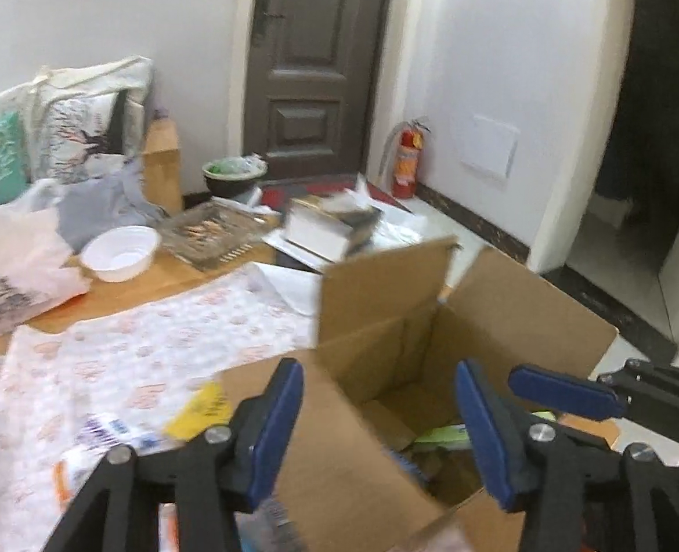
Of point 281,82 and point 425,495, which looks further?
point 281,82

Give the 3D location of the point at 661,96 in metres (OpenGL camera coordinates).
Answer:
(2.305, 1.340, -1.528)

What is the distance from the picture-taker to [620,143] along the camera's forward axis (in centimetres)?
199.9

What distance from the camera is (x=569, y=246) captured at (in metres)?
1.593

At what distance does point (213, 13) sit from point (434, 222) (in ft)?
5.382

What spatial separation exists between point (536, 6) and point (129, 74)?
1.860 metres

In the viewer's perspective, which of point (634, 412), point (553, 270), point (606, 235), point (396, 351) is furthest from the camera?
point (606, 235)

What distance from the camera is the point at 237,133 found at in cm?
169.1

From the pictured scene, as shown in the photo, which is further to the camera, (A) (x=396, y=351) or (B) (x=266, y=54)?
(B) (x=266, y=54)

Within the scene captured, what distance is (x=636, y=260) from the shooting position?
5.994 ft

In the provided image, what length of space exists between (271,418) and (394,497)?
119 mm

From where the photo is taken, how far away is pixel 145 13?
110.9cm

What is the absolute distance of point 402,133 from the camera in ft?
6.541

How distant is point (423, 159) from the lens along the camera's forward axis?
210.7cm

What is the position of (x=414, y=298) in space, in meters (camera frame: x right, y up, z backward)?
(0.063, -0.019, -0.297)

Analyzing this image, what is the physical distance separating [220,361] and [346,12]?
7.081ft

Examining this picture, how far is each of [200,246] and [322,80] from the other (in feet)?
5.964

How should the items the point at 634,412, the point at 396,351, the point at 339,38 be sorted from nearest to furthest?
the point at 634,412 → the point at 396,351 → the point at 339,38

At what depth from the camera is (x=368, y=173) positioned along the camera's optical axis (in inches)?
94.53

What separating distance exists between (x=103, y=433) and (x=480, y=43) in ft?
6.779

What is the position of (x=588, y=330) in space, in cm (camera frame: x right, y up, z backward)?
(20.4, -4.6, -23.9)

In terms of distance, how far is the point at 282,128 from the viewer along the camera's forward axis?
2.003m
